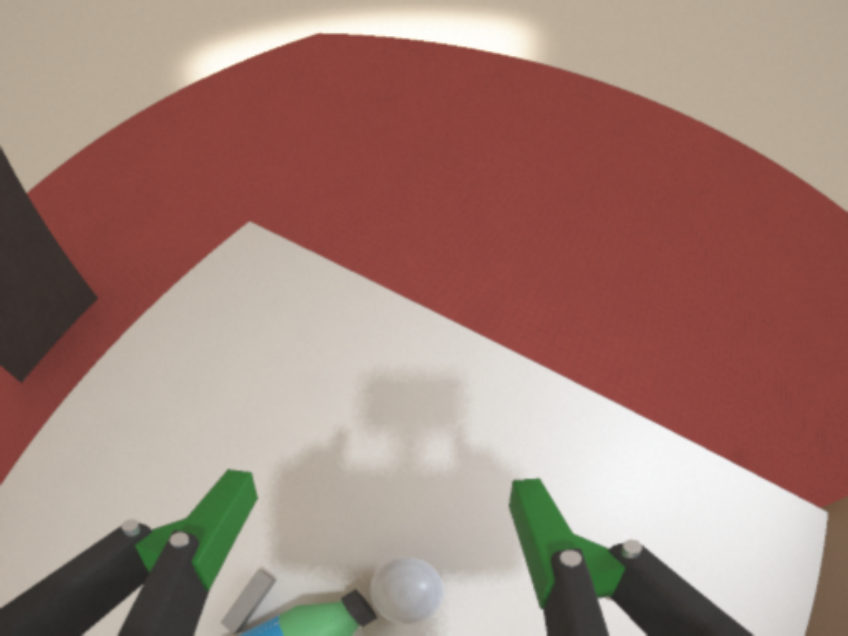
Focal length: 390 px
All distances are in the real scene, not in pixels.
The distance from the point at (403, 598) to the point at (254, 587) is 136 mm.
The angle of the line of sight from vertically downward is 37 deg.
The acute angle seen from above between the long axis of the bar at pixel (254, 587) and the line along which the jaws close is 61 deg.
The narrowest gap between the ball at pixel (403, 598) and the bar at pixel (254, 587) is 88 mm.
